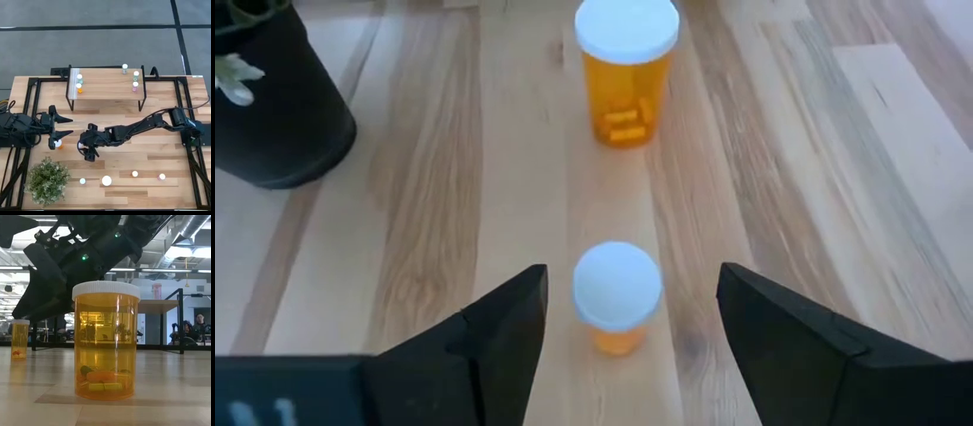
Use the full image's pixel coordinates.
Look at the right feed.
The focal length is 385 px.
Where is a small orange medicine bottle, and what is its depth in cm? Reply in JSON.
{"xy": [618, 300], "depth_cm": 11.1}
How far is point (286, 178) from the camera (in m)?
0.20
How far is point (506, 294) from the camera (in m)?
0.08
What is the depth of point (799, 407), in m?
0.07
